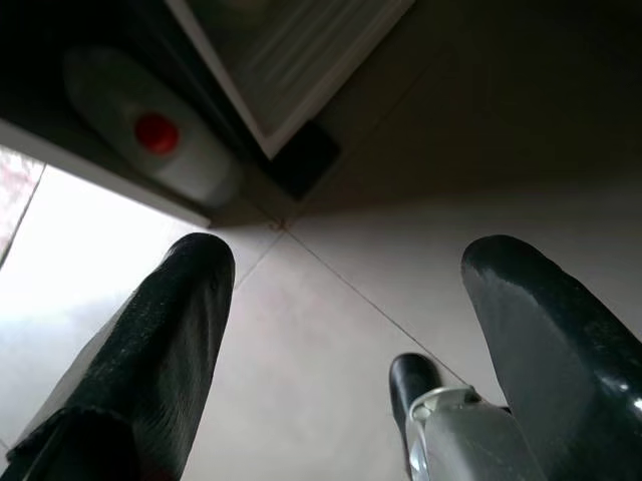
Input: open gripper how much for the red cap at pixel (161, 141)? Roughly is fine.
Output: Approximately 2 inches.
